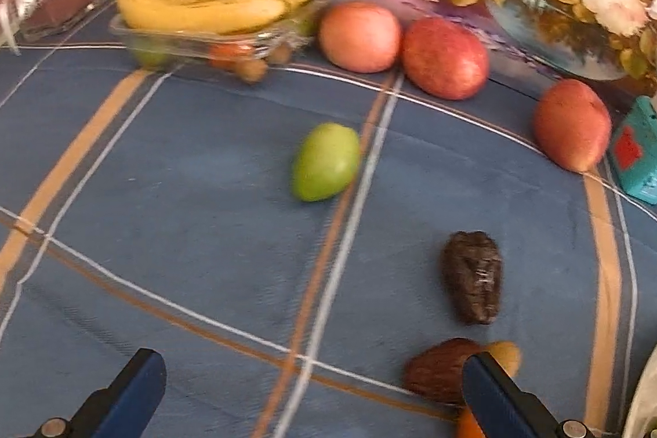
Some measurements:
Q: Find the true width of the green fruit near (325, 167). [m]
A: My estimate is 0.038 metres.
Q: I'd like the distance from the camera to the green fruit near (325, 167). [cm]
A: 20.7 centimetres or so.
